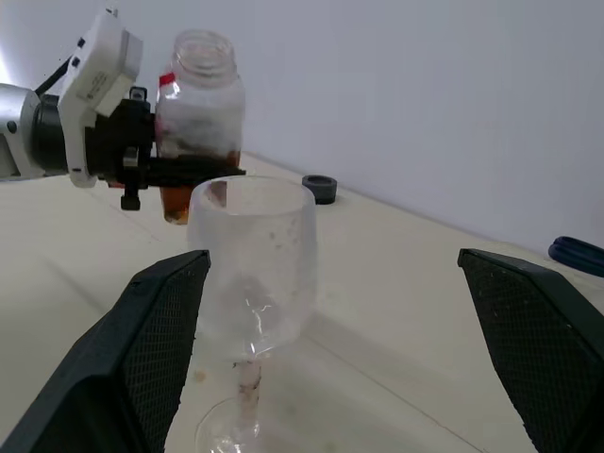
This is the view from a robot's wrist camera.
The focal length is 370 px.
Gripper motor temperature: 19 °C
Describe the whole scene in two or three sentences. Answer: A frosted, stemmed cup stands on a pale tabletop between two dark gripper fingers. Behind it on the left, another robot arm holds a clear container with reddish-brown liquid in it. A small black round object and a dark blue item lie further back near a plain light wall.
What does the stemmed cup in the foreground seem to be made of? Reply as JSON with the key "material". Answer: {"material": "clear or frosted plastic or glass"}
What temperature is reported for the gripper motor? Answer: 19 °C
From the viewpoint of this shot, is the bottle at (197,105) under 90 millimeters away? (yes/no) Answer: No
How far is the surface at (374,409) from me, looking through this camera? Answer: Around 270 millimeters
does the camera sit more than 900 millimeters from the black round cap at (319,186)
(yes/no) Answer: No
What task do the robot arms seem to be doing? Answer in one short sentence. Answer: They seem to be getting ready to pour a drink from a bottle into a cup.
